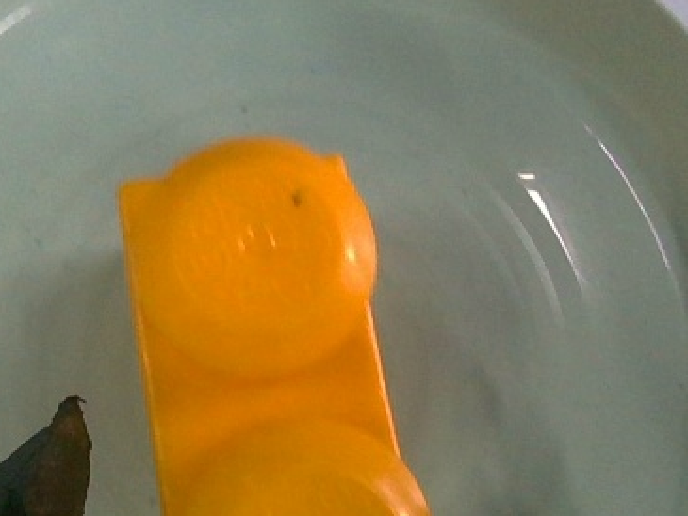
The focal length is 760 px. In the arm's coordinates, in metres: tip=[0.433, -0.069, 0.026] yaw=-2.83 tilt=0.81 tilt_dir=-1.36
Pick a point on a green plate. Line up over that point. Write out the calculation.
Green plate: at (653, 191)
Spot straight below the gripper: (393, 455)
Offset right in the image ≈ 0.055 m
Offset up in the image ≈ 0.047 m
Image right, in the arm's axes = (cos(yaw), sin(yaw)) = (cos(-2.83), sin(-2.83)) = (-0.952, -0.307)
Image up, in the arm's axes = (-sin(yaw), cos(yaw)) = (0.307, -0.952)
Move = offset right · image right + offset up · image up = 0.055 · (-0.952, -0.307) + 0.047 · (0.307, -0.952) = (-0.038, -0.062) m
New position = tip + move = (0.433, -0.069) + (-0.038, -0.062) = (0.395, -0.131) m
Distance to move = √((-0.038)² + (-0.062)²) = 0.073 m
Lined up before the move (within 0.02 m)? 0.073 ≥ 0.02, so no
